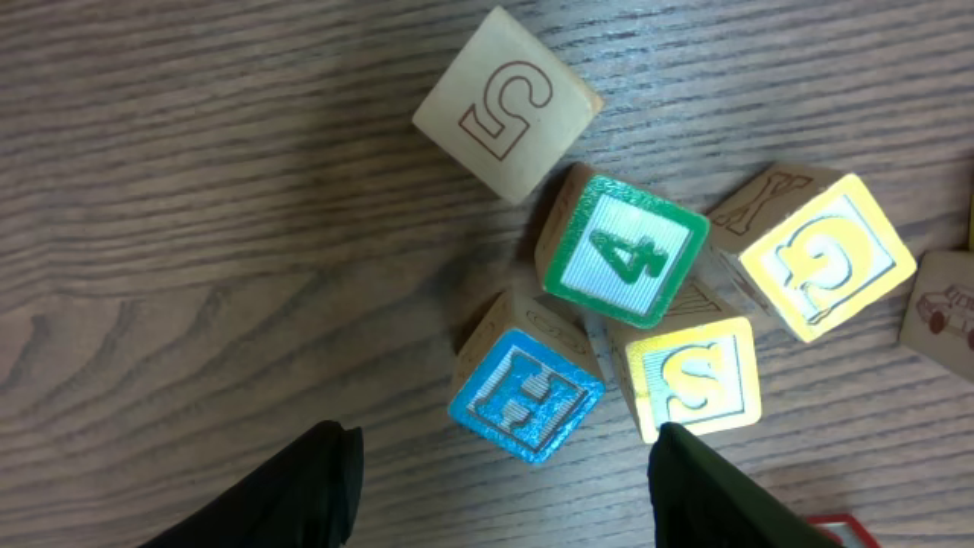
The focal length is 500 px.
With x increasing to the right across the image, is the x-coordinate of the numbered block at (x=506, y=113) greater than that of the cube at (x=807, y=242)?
no
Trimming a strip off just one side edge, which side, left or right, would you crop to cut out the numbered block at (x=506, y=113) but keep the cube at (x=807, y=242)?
left
